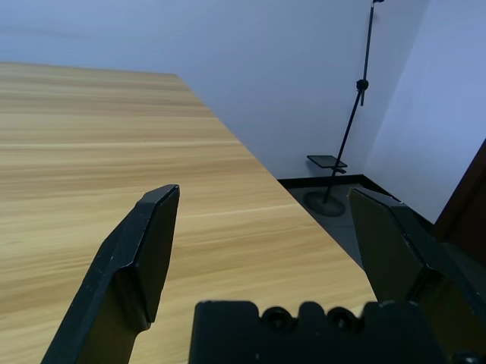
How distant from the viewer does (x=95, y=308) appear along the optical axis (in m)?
0.066

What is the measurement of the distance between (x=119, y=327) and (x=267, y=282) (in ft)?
0.715

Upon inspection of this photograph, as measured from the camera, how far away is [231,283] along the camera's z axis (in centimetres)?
27.3

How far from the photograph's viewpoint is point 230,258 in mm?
303

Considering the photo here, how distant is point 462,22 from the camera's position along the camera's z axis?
58.55 inches

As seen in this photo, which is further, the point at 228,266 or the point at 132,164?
the point at 132,164

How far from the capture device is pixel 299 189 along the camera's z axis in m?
2.020

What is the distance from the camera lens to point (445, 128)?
5.274ft

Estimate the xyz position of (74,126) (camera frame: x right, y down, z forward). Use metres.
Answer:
(-0.321, -0.107, 0.584)

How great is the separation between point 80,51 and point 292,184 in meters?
1.303

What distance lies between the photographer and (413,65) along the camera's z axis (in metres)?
1.720

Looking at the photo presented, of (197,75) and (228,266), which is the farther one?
(197,75)

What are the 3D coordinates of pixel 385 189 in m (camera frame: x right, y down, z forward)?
(0.979, 0.057, 1.983)

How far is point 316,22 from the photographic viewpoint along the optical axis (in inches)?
56.28

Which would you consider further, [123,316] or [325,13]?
[325,13]

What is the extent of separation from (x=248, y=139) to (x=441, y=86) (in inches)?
42.63

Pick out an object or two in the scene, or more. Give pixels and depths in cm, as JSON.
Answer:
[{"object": "black stand", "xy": [345, 136], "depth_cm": 182.3}]

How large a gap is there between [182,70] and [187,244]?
1149mm
